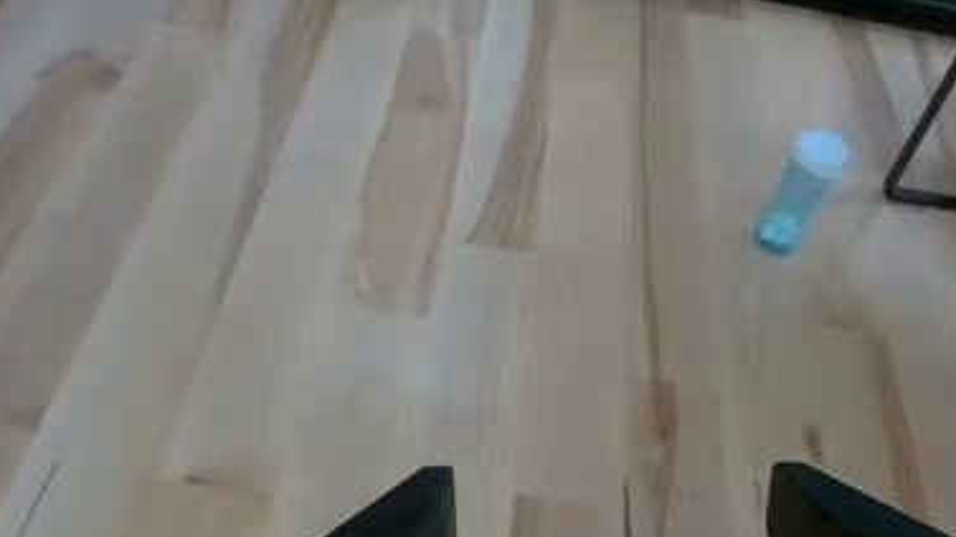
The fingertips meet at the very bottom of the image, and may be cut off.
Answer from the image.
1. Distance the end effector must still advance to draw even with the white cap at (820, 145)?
approx. 30 cm
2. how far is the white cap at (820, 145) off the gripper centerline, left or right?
11 cm to the right
